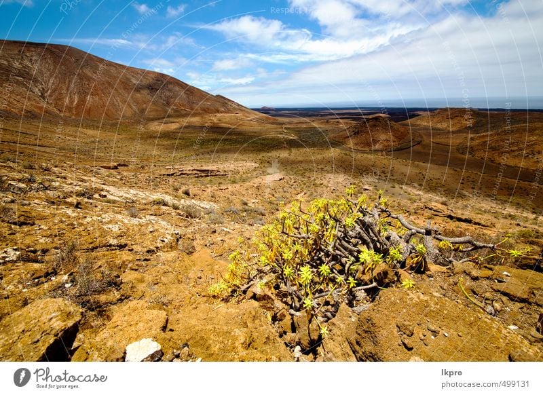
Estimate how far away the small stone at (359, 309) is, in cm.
348.6
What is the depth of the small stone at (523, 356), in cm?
254.7
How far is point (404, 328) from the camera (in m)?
2.83
